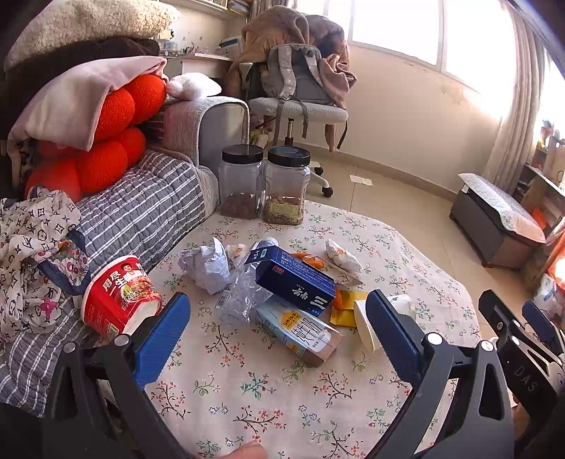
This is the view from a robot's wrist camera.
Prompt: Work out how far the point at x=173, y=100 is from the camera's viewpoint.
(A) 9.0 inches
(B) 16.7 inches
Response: (B)

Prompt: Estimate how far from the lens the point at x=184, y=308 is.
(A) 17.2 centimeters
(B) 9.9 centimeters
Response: (B)

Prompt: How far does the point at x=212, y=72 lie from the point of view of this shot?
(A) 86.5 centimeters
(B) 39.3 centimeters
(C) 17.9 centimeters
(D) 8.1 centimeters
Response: (A)

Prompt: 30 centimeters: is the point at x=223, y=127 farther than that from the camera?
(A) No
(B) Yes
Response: (B)

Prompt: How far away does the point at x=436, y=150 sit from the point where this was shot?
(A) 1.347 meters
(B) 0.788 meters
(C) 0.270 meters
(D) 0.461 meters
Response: (A)

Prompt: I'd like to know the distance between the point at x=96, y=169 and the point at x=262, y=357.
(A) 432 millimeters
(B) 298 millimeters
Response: (A)

